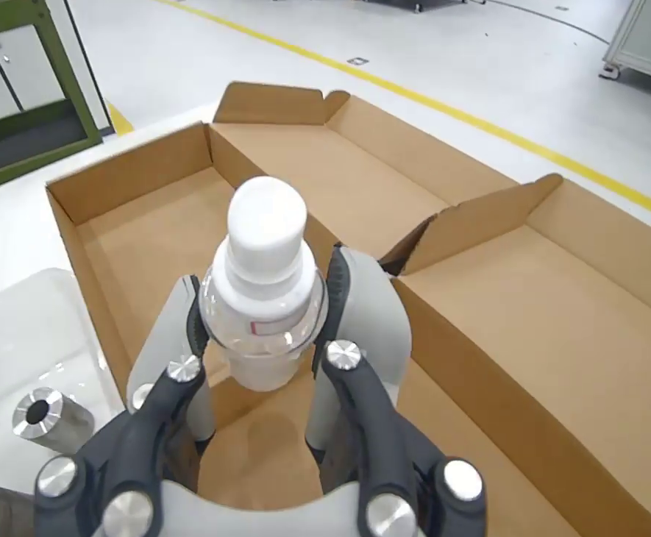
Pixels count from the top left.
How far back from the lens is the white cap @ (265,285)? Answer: Its depth is about 8.5 centimeters.
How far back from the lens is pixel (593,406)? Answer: Its depth is about 23.4 centimeters.
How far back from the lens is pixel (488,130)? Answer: Its depth is about 168.2 centimeters.
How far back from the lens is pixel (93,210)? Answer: Its depth is about 40.9 centimeters.
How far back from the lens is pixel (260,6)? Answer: Its depth is about 306.9 centimeters.
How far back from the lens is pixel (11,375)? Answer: Its depth is about 26.7 centimeters.
